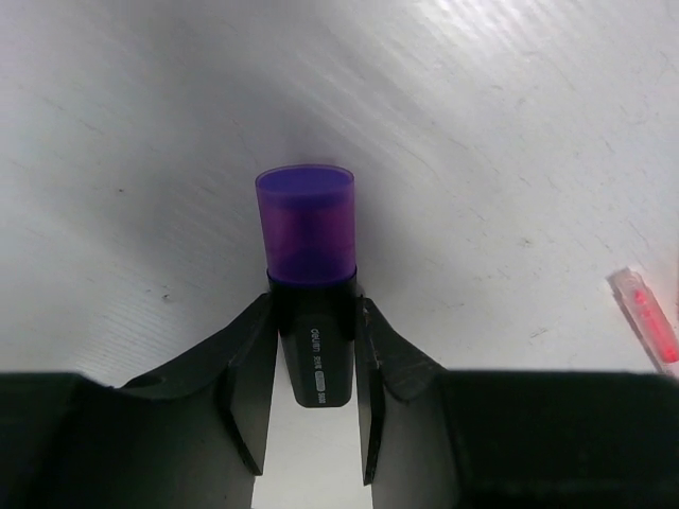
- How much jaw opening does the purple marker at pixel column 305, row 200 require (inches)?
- 1.0 inches
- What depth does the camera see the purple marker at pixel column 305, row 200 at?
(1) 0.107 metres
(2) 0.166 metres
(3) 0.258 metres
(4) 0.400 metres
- (1)
